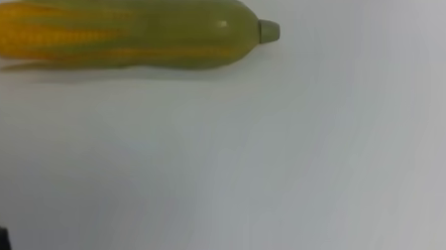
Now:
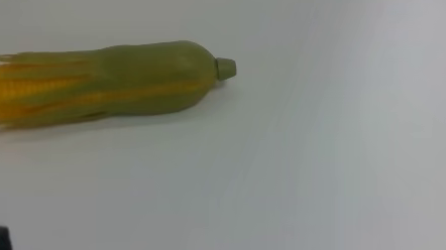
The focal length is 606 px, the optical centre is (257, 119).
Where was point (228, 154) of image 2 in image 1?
[259, 126]
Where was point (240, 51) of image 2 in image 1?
[285, 2]
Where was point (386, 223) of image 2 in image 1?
[410, 223]
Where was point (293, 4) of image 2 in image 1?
out of view
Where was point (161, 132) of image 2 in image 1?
[192, 91]
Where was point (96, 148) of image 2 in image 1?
[123, 101]
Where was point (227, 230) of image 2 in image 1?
[249, 210]
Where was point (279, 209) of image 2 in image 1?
[304, 194]
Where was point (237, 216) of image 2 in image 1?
[261, 196]
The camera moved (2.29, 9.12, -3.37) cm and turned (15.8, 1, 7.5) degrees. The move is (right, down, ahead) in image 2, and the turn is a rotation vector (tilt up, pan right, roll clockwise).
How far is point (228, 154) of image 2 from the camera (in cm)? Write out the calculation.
Match in image 1: (259, 126)
Lens distortion: small
Without the rotation = (259, 126) rotated by (-15.8, -1, -7.5) degrees = (260, 298)
Parallax in y = 298 - 154 = 144 px
Pixels from centre = 298 - 119 = 179 px
Depth = (focal length · move down - pixels from centre · move ahead) / parallax = (606 · 9.12 - 179 · (-3.37)) / 144 = (5526.72 - (-603.23)) / 144 = 6129.95 / 144 = 42.6 cm
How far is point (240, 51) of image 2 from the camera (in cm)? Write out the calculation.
Match in image 1: (285, 2)
Lens distortion: small
Without the rotation = (285, 2) rotated by (-15.8, -1, -7.5) degrees = (270, 168)
Parallax in y = 168 - 51 = 117 px
Pixels from centre = 168 - 119 = 49 px
Depth = (focal length · move down - pixels from centre · move ahead) / parallax = (606 · 9.12 - 49 · (-3.37)) / 117 = (5526.72 - (-165.13)) / 117 = 5691.85 / 117 = 48.6 cm
